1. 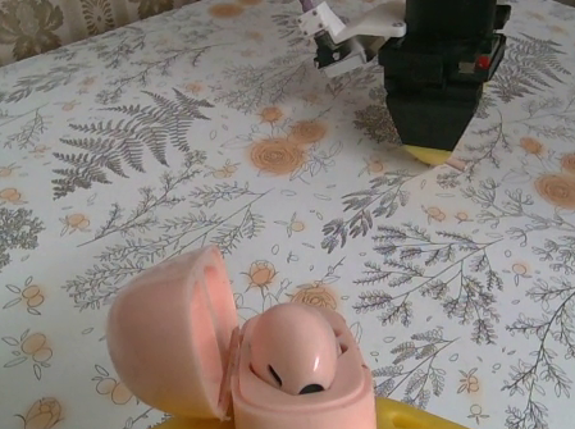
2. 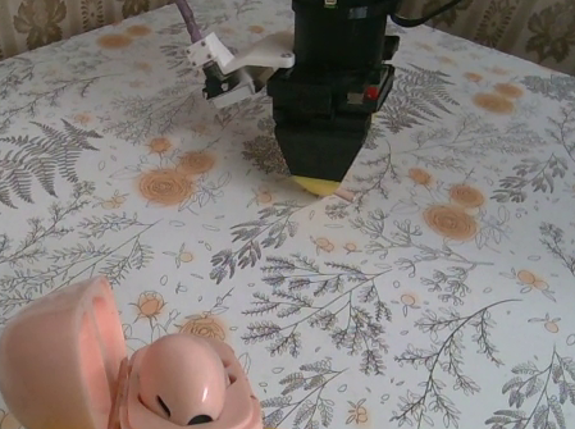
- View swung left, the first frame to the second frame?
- no
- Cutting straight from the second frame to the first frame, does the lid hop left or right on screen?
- right
